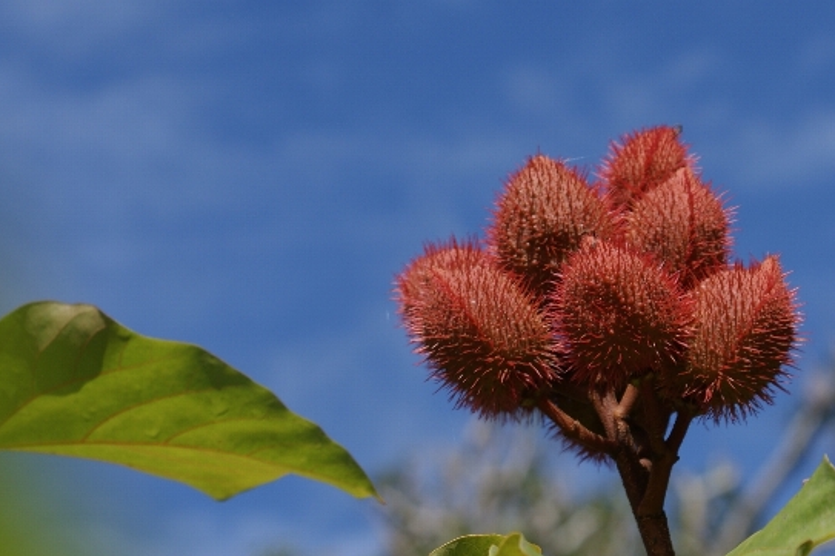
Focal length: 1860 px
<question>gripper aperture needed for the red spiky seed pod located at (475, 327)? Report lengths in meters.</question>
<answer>0.028</answer>
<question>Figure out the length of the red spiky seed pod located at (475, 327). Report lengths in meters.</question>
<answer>0.042</answer>
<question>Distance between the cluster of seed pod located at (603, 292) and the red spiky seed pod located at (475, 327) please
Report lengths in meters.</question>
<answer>0.035</answer>
